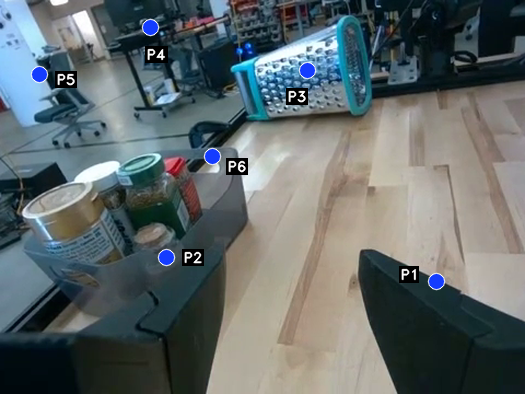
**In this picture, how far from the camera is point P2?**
292 mm

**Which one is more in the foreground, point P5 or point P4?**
point P4

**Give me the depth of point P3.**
594 mm

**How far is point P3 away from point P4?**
3691 mm

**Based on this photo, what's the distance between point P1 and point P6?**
346 mm

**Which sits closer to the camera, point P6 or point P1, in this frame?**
point P1

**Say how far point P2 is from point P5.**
5699 mm

